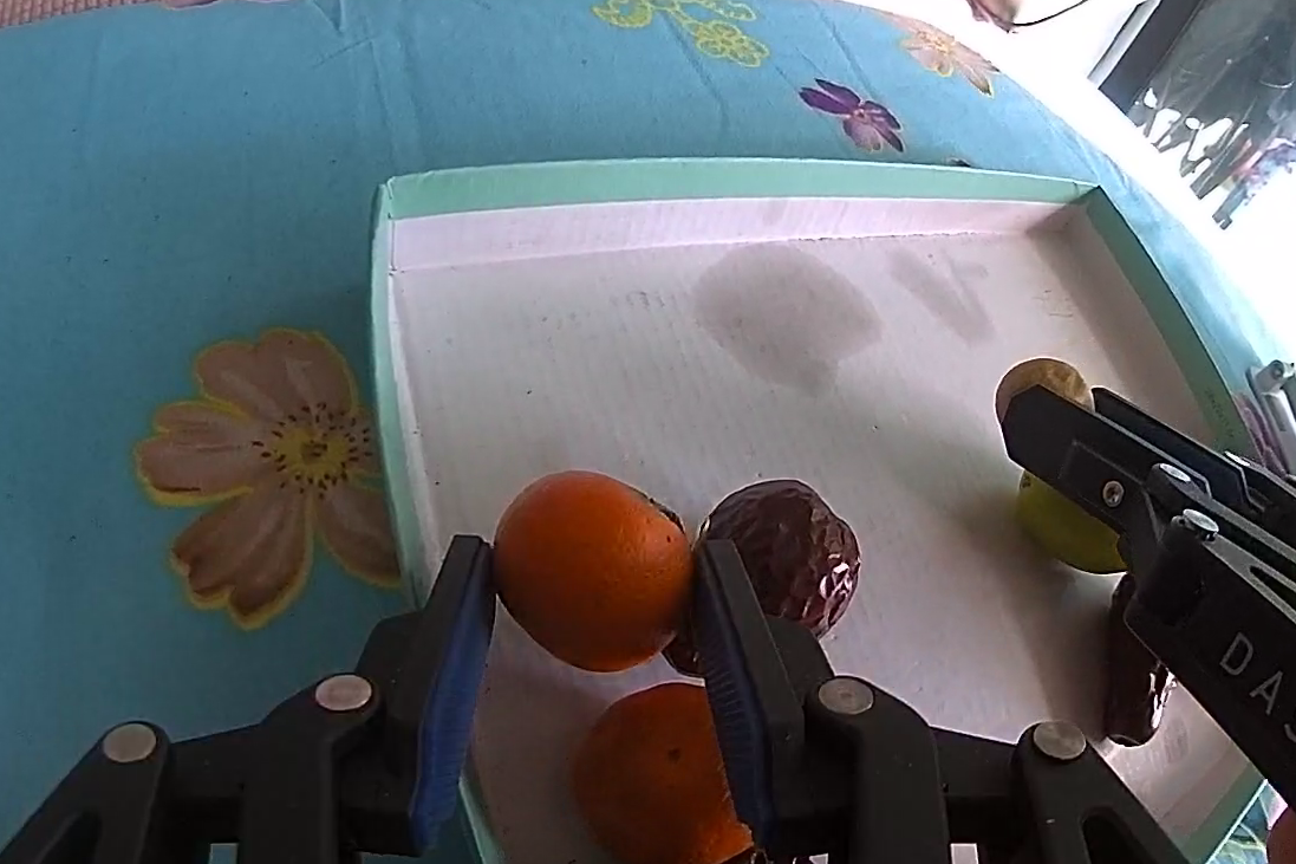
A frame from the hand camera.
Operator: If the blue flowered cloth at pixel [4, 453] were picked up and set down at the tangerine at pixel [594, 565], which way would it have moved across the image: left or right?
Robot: right
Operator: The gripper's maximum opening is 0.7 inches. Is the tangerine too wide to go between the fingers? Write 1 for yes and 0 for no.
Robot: 1
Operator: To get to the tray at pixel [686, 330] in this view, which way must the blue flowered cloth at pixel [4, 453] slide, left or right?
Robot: right
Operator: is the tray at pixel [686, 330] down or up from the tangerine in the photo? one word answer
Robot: up
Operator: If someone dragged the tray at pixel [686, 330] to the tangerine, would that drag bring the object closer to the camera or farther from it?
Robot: closer
